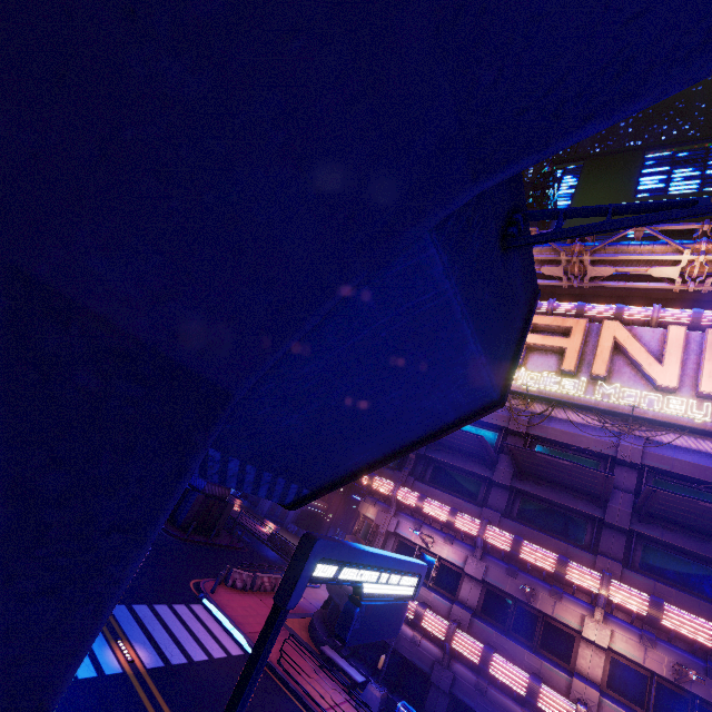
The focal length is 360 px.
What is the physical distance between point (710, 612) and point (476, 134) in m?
20.1

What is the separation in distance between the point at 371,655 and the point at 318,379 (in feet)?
66.5

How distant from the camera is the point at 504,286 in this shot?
18.8ft

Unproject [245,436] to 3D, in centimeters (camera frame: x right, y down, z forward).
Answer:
(-165, 121, 532)

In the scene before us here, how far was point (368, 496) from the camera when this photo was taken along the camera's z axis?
76.3ft

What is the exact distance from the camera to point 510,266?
19.0ft

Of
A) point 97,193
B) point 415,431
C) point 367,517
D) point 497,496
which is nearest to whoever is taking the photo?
point 97,193

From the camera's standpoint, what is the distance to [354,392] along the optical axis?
17.1 feet

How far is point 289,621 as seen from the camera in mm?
20734

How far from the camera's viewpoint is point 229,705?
15.6 ft

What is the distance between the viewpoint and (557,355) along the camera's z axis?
65.1 ft

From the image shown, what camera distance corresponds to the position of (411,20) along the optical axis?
5.41ft

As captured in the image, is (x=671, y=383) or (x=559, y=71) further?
(x=671, y=383)

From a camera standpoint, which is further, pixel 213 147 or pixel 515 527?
pixel 515 527

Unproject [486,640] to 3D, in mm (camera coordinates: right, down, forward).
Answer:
(5855, 12731, 15945)

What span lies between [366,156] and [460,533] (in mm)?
20389

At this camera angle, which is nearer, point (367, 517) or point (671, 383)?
point (671, 383)

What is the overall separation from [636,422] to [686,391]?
7.96 ft

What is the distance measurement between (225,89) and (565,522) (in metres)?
21.2

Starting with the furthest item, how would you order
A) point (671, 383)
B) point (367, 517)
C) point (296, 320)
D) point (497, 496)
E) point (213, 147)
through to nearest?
1. point (367, 517)
2. point (497, 496)
3. point (671, 383)
4. point (296, 320)
5. point (213, 147)

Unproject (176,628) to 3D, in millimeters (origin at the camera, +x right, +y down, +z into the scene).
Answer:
(-7756, 11741, 15367)

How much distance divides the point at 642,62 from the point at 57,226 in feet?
9.79

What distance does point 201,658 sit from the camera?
562 inches
